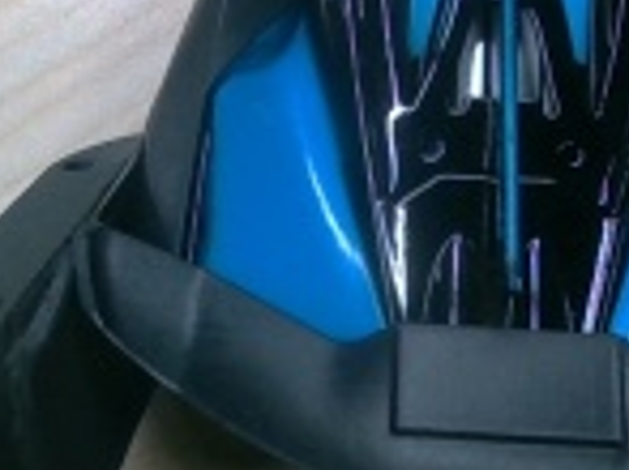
### Point to a blue toy car, then give the depth in cm.
(x=502, y=27), 7.7 centimeters

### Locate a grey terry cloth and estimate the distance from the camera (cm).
There isn't a grey terry cloth in this view.

